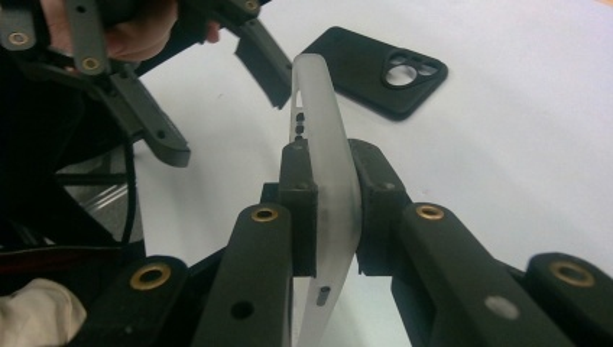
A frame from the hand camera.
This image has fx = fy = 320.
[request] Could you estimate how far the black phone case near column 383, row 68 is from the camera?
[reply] 31.9 cm
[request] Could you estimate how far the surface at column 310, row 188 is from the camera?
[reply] 7.9 cm
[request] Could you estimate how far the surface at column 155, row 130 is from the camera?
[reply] 11.8 cm
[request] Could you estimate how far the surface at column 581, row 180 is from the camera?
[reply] 21.9 cm
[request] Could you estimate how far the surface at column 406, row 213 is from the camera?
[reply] 7.5 cm
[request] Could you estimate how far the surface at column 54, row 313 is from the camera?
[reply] 29.0 cm
